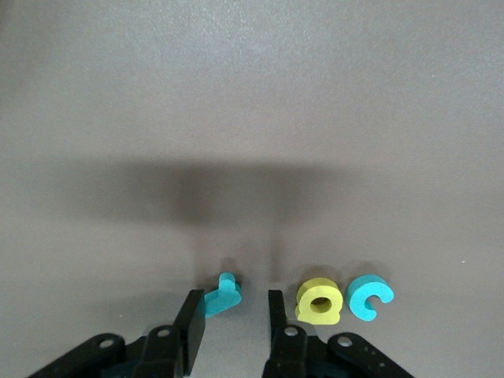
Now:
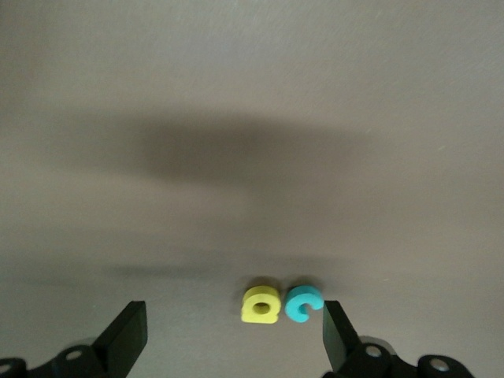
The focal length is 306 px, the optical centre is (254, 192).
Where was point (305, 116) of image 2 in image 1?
[359, 64]
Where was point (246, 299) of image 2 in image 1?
[301, 295]
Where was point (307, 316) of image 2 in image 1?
[375, 313]
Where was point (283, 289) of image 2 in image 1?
[343, 281]
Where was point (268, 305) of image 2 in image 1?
[328, 301]
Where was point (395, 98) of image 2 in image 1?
[460, 36]
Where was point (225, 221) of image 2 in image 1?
[273, 198]
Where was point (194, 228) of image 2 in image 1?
[237, 209]
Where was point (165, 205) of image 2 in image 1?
[204, 183]
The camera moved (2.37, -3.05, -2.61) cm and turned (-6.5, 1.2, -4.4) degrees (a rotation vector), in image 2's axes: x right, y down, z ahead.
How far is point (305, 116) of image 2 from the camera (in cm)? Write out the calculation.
In image 1: (359, 64)
Lens distortion: small
With the camera's turn undone = (359, 64) rotated by (6.5, -1.2, 4.4) degrees = (369, 31)
Parallax in y = 31 - 116 = -85 px
Pixels from centre = 31 - 192 = -161 px
Depth = (focal length · move down - pixels from centre · move ahead) / parallax = (306 · (-3.05) - (-161) · (-2.61)) / (-85) = (-933.3 - 420.21) / (-85) = -1353.51 / (-85) = 15.9 cm
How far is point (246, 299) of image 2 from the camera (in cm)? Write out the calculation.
In image 1: (301, 295)
Lens distortion: small
With the camera's turn undone = (301, 295) rotated by (6.5, -1.2, 4.4) degrees = (287, 260)
Parallax in x = 287 - 246 = 41 px
Pixels from centre = 287 - 254 = 33 px
Depth = (focal length · move right - pixels from centre · move ahead) / parallax = (306 · 2.37 - 33 · (-2.61)) / 41 = (725.22 - (-86.13)) / 41 = 811.35 / 41 = 19.8 cm
